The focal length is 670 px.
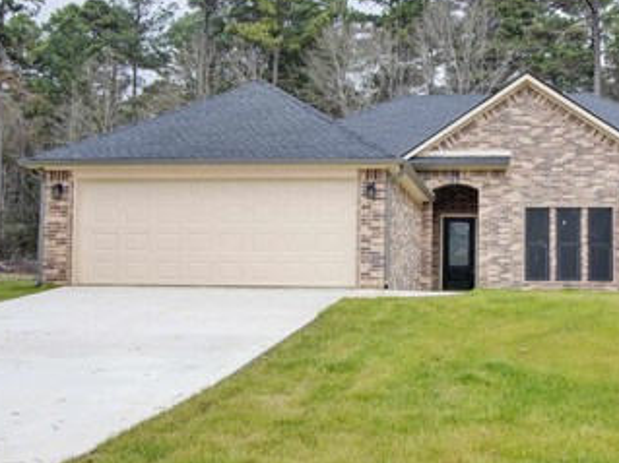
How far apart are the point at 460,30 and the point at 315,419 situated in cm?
2926

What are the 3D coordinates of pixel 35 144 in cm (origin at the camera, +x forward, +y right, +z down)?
(3698, -1353, -425)

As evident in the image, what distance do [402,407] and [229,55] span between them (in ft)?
105

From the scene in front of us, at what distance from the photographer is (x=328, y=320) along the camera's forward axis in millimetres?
8884

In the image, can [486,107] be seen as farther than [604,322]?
Yes

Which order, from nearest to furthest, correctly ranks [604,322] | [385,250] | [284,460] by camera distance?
[284,460], [604,322], [385,250]

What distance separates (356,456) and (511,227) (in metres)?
12.9

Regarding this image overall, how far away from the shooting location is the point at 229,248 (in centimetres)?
1316

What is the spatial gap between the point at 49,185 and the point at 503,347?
33.4 ft

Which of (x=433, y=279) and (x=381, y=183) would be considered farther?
(x=433, y=279)

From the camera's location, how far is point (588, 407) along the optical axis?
4909 mm

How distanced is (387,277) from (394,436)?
847cm

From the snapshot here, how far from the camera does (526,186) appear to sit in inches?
626

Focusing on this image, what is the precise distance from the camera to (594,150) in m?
15.7

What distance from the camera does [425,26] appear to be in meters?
31.4

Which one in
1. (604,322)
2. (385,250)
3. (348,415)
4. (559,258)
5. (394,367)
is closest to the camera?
(348,415)

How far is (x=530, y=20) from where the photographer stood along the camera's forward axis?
30.3 m

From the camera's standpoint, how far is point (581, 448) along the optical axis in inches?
154

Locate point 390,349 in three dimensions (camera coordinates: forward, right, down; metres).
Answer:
(7.07, 0.88, 1.27)

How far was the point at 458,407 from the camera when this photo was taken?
5.01 meters

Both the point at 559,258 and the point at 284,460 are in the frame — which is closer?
the point at 284,460

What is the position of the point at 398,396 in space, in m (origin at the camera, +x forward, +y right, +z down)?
(5.41, 0.74, 1.36)

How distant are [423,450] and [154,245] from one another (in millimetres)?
10308
